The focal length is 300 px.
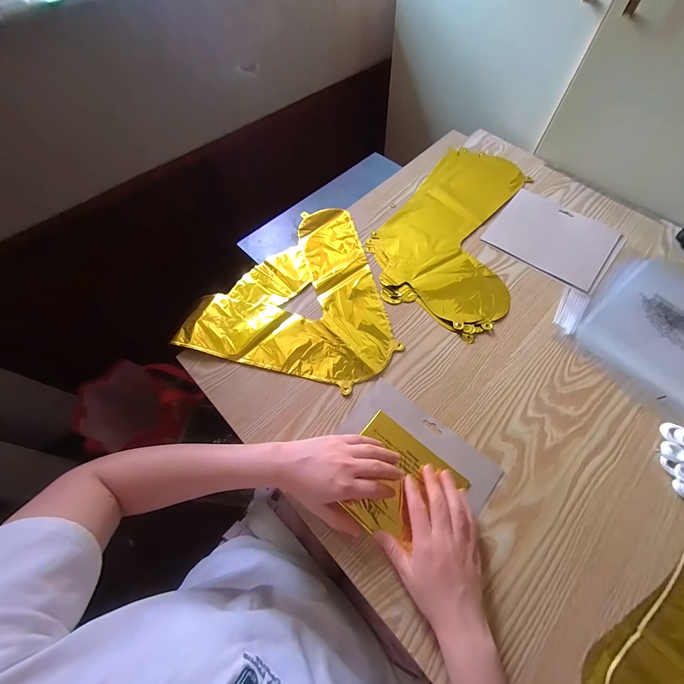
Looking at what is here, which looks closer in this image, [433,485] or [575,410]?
[433,485]

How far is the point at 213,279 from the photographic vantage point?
1116 millimetres

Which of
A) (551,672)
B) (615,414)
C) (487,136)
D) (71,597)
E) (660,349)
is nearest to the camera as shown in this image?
(71,597)

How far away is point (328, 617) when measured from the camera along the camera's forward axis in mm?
385

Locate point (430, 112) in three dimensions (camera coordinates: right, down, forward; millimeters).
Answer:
(250, -646, 857)

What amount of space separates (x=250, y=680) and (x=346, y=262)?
1.678 ft

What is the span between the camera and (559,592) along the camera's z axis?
33.0cm

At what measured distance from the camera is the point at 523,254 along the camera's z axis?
54.5 cm

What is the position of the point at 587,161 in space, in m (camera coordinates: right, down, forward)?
(0.487, -0.357, 0.603)

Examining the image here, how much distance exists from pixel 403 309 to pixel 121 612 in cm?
45.8

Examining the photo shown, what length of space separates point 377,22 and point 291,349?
1.056 meters

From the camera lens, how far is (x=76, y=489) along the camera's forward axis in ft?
0.976

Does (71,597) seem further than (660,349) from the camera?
No

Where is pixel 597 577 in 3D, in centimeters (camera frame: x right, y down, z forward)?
(28.1, 25.9, 33.5)

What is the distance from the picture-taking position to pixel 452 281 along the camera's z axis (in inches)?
20.37

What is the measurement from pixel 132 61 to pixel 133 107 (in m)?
0.103

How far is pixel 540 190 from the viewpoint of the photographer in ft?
2.020

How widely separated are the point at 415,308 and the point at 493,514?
30.1cm

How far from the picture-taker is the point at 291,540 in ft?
1.600

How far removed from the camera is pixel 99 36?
0.616 metres

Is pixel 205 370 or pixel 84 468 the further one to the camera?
pixel 205 370

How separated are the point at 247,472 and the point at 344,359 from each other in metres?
0.201

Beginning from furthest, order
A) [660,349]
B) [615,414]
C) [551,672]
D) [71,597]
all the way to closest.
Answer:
1. [660,349]
2. [615,414]
3. [551,672]
4. [71,597]
